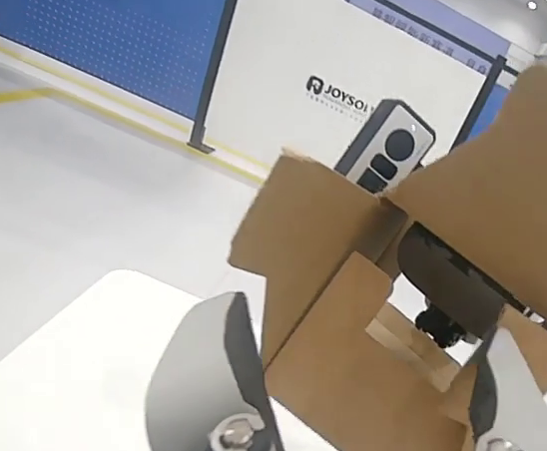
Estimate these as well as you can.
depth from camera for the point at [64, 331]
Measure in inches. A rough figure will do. 19 inches.
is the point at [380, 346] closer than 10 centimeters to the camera Nope.
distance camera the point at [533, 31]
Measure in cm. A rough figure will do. 632 centimeters.
